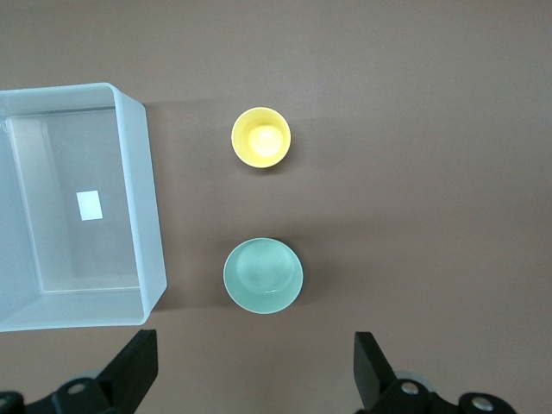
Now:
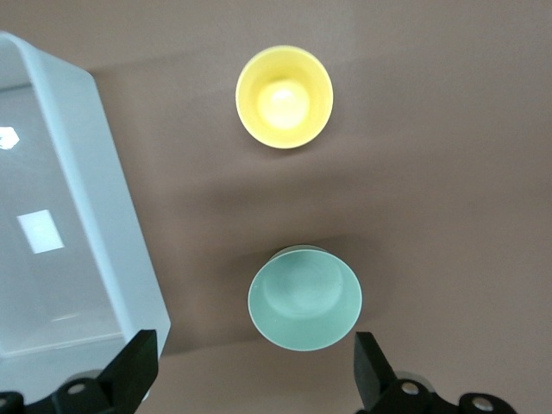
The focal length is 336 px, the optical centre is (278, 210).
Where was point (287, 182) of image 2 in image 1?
[263, 193]
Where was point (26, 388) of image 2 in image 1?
[61, 311]
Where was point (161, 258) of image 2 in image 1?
[168, 235]
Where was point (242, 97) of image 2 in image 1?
[236, 134]
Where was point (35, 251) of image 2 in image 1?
[83, 218]
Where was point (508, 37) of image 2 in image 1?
[417, 116]
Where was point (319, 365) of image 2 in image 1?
[271, 333]
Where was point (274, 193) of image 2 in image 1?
[253, 199]
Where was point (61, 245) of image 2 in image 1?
[101, 216]
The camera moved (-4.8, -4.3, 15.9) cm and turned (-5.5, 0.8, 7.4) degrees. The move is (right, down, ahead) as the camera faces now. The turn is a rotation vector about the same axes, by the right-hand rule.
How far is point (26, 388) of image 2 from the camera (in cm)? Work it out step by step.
In image 1: (61, 311)
Lens distortion: small
Without the rotation = (61, 311) rotated by (5.5, -0.8, -7.4) degrees = (73, 304)
Shift in y = 304 - 388 = -84 px
Pixels from centre = 304 - 210 = 94 px
Depth = (focal length * move down - pixels from centre * move ahead) / shift = (336 * (-4.3) - 94 * 15.9) / (-84) = (-1444.8 - 1494.6) / (-84) = -2939.4 / (-84) = 35.0 cm
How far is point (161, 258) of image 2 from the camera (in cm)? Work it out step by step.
In image 1: (168, 235)
Lens distortion: small
Without the rotation = (168, 235) rotated by (5.5, -0.8, -7.4) degrees = (165, 217)
Shift in y = 217 - 258 = -41 px
Pixels from centre = 217 - 210 = 7 px
Depth = (focal length * move down - pixels from centre * move ahead) / shift = (336 * (-4.3) - 7 * 15.9) / (-41) = (-1444.8 - 111.3) / (-41) = -1556.1 / (-41) = 38.0 cm
